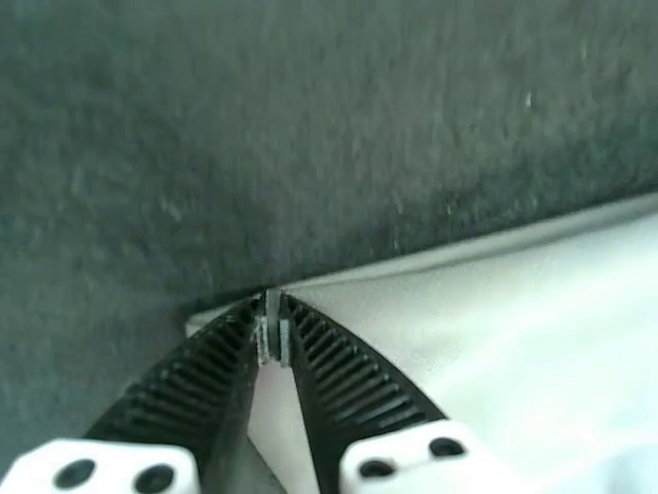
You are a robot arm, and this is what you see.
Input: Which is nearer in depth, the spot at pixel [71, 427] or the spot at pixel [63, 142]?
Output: spot at pixel [63, 142]
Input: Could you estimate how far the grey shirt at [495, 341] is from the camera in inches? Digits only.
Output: 6.1
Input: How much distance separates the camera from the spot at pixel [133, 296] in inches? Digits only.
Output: 5.2
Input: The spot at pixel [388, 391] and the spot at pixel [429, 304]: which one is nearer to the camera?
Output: spot at pixel [388, 391]
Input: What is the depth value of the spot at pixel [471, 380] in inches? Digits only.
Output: 6.3
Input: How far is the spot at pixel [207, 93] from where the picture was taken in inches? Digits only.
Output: 4.2
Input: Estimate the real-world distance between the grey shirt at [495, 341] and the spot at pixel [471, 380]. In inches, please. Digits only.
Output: 0.6
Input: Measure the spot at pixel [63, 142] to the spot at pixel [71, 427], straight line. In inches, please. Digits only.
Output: 3.9
